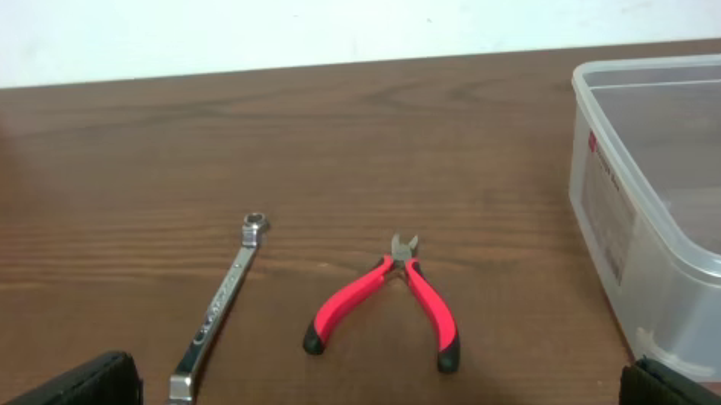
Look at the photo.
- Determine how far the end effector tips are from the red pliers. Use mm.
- 206 mm
